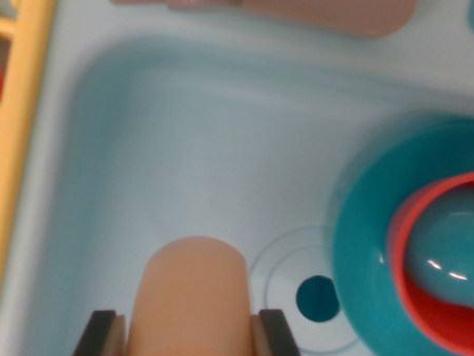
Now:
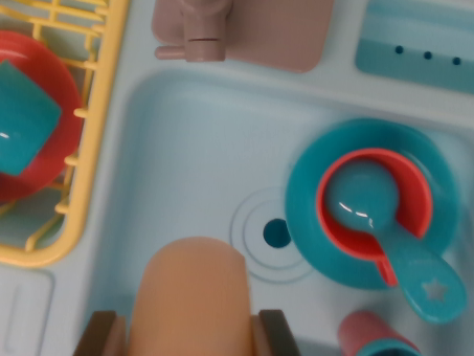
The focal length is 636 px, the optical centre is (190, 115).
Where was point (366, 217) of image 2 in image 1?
[472, 284]
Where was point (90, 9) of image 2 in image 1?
out of view
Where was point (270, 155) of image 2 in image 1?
[307, 176]
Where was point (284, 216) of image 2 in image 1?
[329, 272]
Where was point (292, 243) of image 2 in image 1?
[341, 314]
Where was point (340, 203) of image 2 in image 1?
[430, 261]
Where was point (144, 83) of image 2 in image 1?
[102, 59]
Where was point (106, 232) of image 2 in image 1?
[39, 310]
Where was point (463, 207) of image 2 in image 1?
out of view
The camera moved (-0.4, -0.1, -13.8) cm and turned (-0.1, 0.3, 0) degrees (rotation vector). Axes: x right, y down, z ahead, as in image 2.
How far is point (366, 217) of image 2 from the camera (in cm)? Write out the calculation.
Match in image 1: (472, 284)
Lens distortion: small
Without the rotation = (472, 284) rotated by (0.1, -0.3, 0) degrees = (468, 282)
Disparity in x = 468 - 366 = 102 px
Pixels from centre = 468 - 190 = 278 px
Depth = (focal length * move right - pixels from centre * move ahead) / disparity = (636 * (-0.4) - 278 * (-13.8)) / 102 = (-254.4 - (-3836.4)) / 102 = 3582 / 102 = 35.1 cm
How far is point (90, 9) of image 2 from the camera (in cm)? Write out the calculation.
Match in image 1: out of view, so can't triangulate
Depth by eye ~ 36.8 cm
